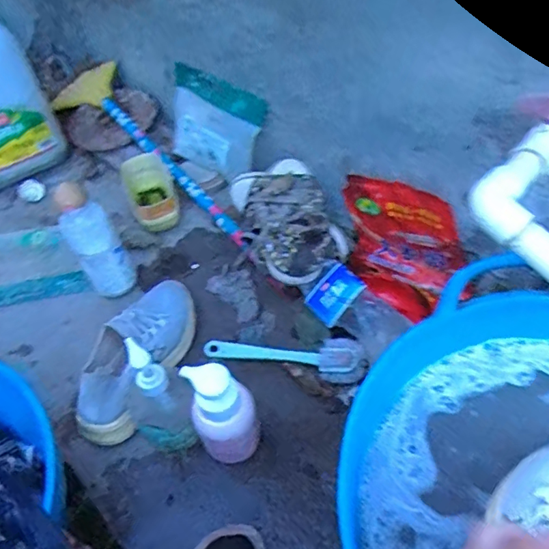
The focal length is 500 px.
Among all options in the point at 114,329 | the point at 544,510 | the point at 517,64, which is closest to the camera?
the point at 544,510

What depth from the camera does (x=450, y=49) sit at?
0.521 metres

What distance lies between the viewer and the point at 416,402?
0.502 metres

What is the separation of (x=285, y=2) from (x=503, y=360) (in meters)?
0.514

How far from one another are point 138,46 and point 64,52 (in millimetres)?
446

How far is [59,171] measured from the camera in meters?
0.996

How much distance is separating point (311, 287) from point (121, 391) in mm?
273

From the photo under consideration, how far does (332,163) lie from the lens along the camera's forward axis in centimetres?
75.7

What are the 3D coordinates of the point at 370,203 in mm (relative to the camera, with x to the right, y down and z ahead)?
(139, -103, 727)

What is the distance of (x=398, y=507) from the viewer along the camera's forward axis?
43.4cm

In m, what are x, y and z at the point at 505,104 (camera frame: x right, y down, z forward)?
(0.234, -0.171, 0.506)

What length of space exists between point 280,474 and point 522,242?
0.374 meters

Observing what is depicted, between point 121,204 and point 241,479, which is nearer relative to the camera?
point 241,479

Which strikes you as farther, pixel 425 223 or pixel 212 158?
pixel 212 158

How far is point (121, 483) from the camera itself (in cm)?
58.9

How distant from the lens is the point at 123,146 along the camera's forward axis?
1.017 m

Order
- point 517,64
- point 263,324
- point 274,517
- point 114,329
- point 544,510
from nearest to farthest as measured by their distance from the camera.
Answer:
1. point 544,510
2. point 517,64
3. point 274,517
4. point 114,329
5. point 263,324

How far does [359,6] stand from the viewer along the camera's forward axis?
57.8cm

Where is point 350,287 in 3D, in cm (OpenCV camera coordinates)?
(10.1, 1.7, 66.1)

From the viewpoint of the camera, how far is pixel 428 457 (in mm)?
464

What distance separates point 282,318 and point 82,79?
2.467 feet

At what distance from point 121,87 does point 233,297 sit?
2.042ft

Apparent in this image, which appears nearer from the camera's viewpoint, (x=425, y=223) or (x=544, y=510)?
(x=544, y=510)
